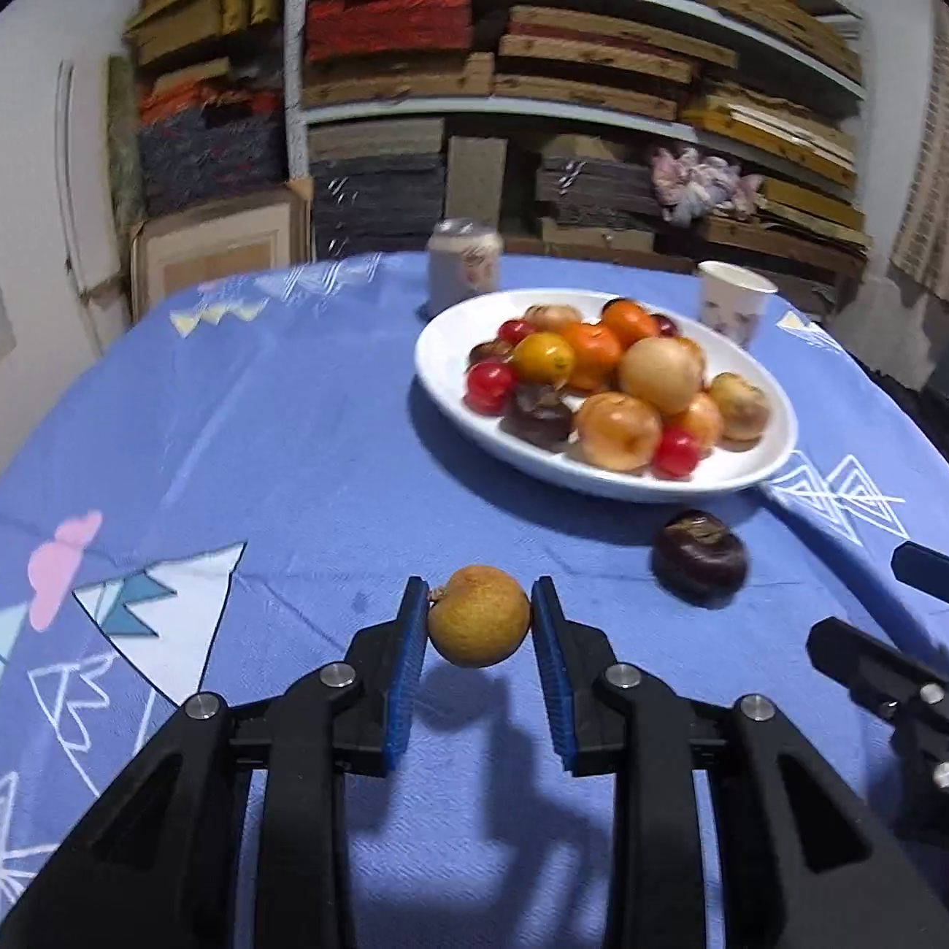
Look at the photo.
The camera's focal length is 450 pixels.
3D dist the drink can at <466, 248> to the small tan-yellow fruit at <478, 617>	0.315 m
the paper cup observed depth	0.306 m
further back: the small tan-yellow fruit at <478, 617> or the drink can at <466, 248>	the drink can
more remote of the white plate and the dark fruit at <697, 558>	the white plate
required jaw opening for the small tan-yellow fruit at <478, 617>	0.028 m
Euclidean distance the dark fruit at <697, 558> to the white plate at <466, 324>	0.234 m
